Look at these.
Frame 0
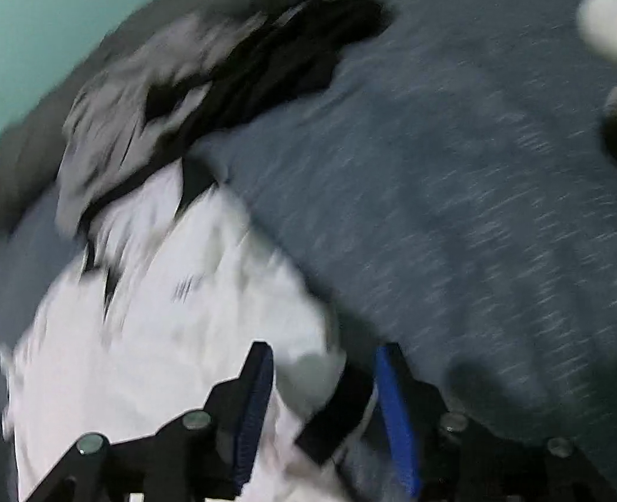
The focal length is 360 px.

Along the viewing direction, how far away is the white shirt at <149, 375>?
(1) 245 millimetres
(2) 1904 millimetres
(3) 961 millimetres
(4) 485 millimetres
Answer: 1
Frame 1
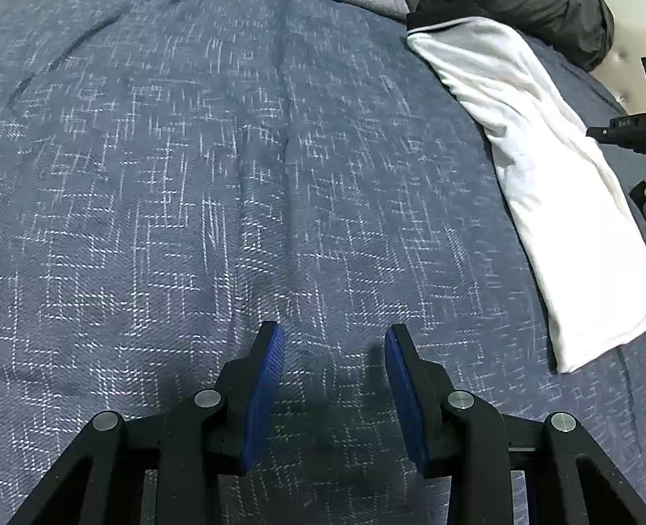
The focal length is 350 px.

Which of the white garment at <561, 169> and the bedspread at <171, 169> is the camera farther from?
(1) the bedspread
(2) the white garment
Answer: 2
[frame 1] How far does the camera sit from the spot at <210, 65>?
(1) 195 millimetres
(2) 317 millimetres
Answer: 1
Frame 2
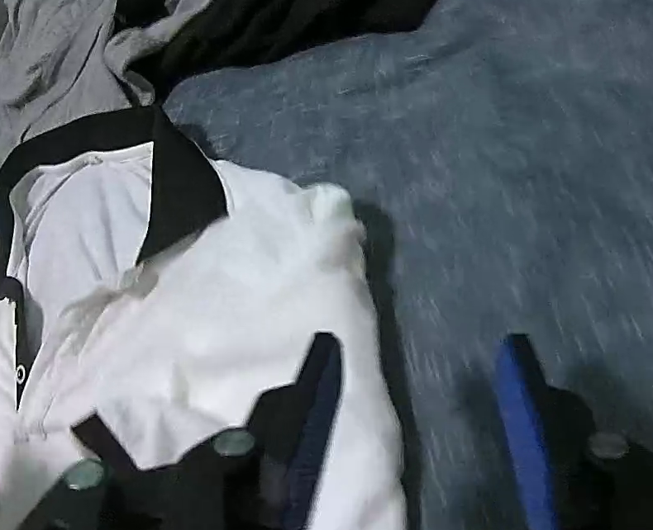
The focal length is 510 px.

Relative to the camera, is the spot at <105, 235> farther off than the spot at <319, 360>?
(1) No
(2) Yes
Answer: 2
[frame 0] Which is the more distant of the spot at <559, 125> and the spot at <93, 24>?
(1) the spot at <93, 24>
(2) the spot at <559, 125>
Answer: 1
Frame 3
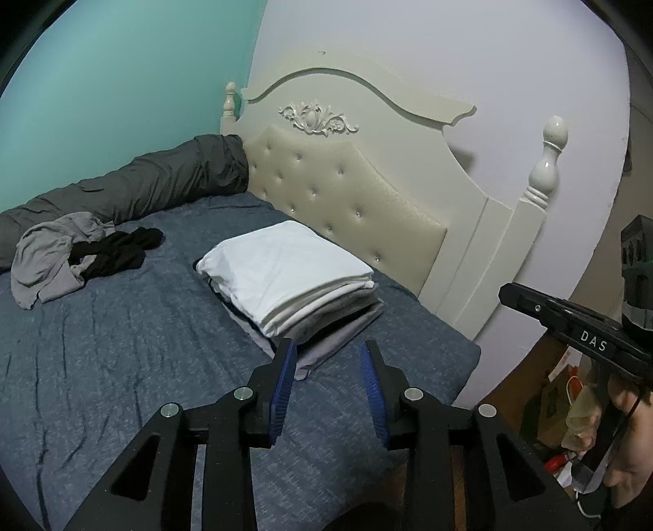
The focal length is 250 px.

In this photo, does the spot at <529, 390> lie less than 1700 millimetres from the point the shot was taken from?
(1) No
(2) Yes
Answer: 2
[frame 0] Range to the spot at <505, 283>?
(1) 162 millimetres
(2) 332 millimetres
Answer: 1
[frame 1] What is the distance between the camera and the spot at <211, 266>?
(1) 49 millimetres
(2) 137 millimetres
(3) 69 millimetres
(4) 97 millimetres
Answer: 2
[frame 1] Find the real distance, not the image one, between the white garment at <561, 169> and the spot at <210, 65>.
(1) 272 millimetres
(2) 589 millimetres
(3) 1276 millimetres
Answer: 1
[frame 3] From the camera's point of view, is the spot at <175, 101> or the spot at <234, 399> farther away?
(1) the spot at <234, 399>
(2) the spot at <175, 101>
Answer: 2
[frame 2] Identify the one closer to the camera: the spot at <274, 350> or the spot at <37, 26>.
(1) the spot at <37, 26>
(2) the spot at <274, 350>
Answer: 2
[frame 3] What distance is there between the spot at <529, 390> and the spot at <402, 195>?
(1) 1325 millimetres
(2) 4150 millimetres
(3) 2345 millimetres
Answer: 1
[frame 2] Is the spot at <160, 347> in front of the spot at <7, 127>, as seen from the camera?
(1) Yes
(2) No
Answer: 1
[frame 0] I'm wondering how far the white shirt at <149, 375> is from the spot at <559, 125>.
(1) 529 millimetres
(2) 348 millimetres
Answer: 2
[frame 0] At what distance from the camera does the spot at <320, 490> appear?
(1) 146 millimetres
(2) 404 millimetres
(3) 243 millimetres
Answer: 1
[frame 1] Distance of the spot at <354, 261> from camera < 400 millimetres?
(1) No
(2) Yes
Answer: 2
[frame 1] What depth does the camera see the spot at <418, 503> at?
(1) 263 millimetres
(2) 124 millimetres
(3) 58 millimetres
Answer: 2
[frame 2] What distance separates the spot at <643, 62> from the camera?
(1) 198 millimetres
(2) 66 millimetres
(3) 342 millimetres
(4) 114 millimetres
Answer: 1
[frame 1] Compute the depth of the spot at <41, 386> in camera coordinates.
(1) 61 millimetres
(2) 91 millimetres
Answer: 2
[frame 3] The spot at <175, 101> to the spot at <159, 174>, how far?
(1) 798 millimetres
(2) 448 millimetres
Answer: 2
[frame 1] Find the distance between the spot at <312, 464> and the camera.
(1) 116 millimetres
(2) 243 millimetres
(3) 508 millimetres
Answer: 1
